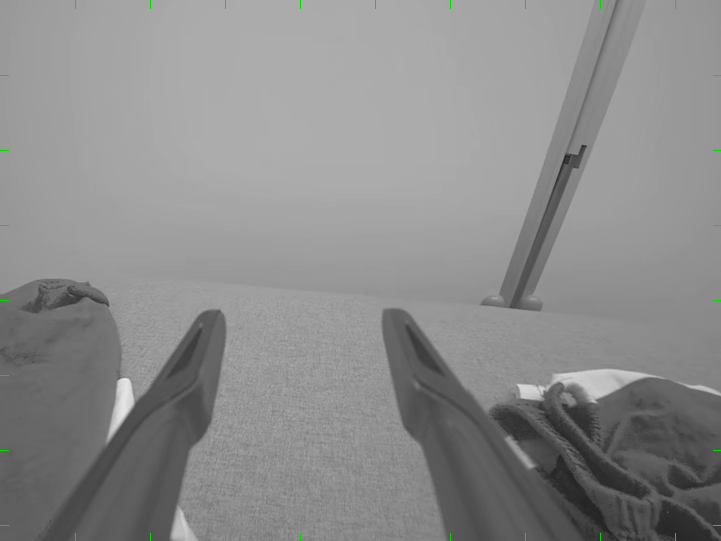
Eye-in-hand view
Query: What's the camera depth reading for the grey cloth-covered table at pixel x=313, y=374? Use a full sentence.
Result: As far as I can tell, the grey cloth-covered table at pixel x=313, y=374 is 0.279 m from the camera.
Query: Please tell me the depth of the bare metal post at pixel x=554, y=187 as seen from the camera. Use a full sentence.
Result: From where the picture was taken, the bare metal post at pixel x=554, y=187 is about 0.681 m away.
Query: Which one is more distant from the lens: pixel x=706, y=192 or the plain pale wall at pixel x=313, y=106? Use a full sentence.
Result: Comparing pixel x=706, y=192 with the plain pale wall at pixel x=313, y=106, the object at greater depth is pixel x=706, y=192.
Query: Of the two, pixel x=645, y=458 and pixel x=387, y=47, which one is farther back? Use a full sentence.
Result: Of pixel x=645, y=458 and pixel x=387, y=47, the camera is farther from pixel x=387, y=47.
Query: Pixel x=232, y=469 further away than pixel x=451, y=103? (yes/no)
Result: no
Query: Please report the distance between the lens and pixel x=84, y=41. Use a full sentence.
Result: Pixel x=84, y=41 sits 0.530 m from the camera.
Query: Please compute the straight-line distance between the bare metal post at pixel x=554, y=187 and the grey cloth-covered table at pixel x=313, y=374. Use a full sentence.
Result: Measured point to point, the bare metal post at pixel x=554, y=187 and the grey cloth-covered table at pixel x=313, y=374 are 0.565 m apart.
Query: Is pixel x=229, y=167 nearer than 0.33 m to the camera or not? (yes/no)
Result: no
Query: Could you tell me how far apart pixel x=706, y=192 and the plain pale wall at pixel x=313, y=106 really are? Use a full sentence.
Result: As the crow flies, pixel x=706, y=192 to the plain pale wall at pixel x=313, y=106 is 0.638 m.
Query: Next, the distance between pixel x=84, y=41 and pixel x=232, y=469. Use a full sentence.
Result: The distance separating pixel x=84, y=41 and pixel x=232, y=469 is roughly 0.633 m.
